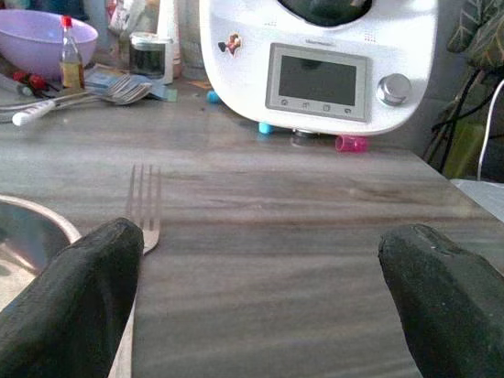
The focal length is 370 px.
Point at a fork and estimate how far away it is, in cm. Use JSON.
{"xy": [142, 207], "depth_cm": 26.7}
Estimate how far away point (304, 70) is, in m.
0.44
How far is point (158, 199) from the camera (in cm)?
28.1
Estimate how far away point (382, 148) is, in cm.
46.5
